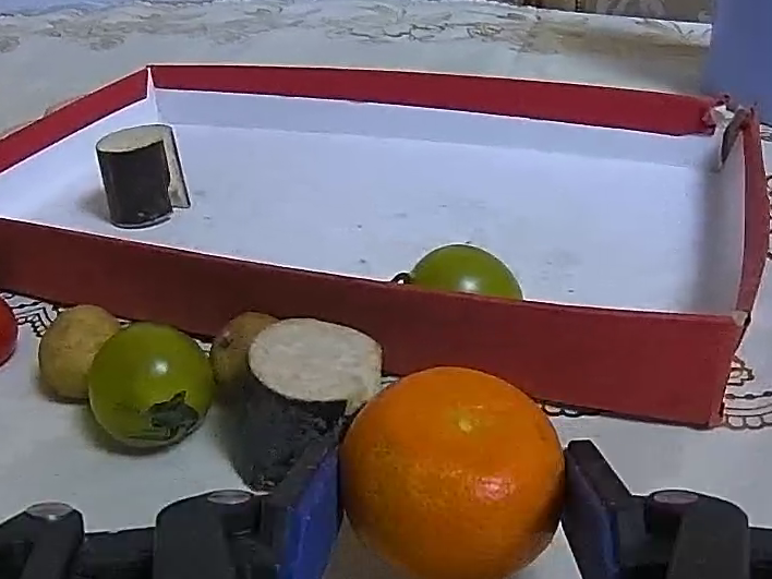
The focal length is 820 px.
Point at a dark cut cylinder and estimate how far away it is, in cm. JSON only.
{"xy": [298, 399], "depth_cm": 18.2}
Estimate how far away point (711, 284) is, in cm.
27.5
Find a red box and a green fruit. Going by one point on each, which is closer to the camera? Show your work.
Red box: at (568, 338), depth: about 20.8 cm
Green fruit: at (466, 268), depth: about 23.0 cm
Compare the depths: 20.8 < 23.0
Closer: red box
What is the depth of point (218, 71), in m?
0.42
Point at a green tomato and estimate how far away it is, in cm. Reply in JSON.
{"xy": [148, 386], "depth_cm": 19.6}
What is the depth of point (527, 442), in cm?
12.8
